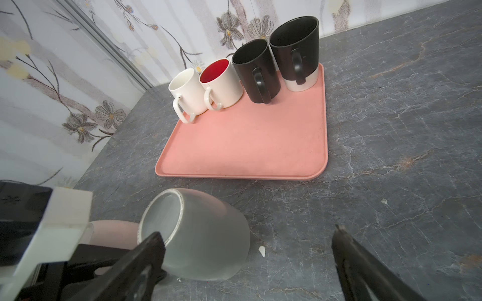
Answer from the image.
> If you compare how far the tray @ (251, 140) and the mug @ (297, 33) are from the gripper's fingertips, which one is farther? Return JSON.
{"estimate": "mug"}
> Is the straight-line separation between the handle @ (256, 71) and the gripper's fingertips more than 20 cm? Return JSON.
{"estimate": true}
